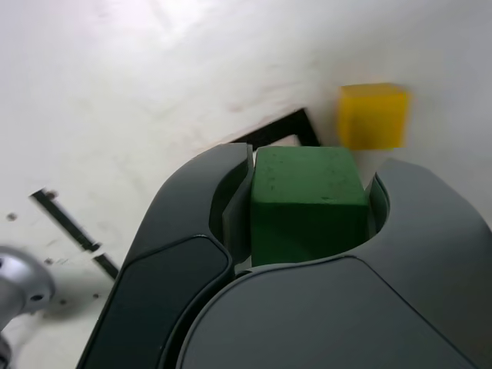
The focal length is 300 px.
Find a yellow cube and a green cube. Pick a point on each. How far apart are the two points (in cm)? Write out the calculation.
Yellow cube: at (371, 109), depth ≈ 20.2 cm
Green cube: at (334, 205), depth ≈ 9.4 cm
Difference across the image ≈ 8.2 cm
Depth difference = 20.2 − 9.4 = 10.8 cm
Distance = √(difference across the image² + depth difference²) = √(8.2² + 10.8²) = 13.6 cm
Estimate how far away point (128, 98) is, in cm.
25.1
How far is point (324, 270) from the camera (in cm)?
6.2
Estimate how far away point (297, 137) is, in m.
0.255
